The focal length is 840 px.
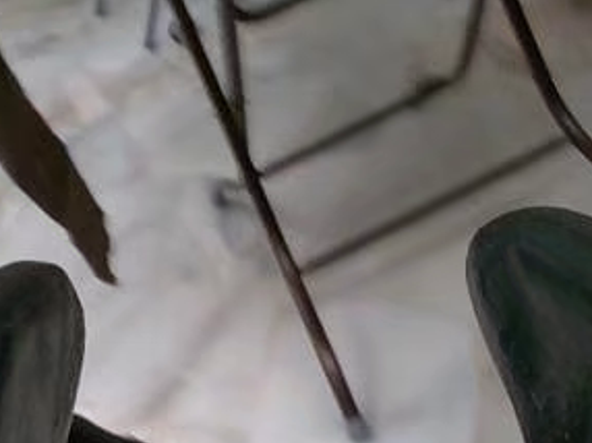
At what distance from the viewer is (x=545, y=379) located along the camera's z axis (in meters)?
0.08

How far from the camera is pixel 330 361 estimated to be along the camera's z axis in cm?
98.4

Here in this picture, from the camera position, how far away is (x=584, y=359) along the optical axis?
0.07 metres

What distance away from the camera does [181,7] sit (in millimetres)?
916
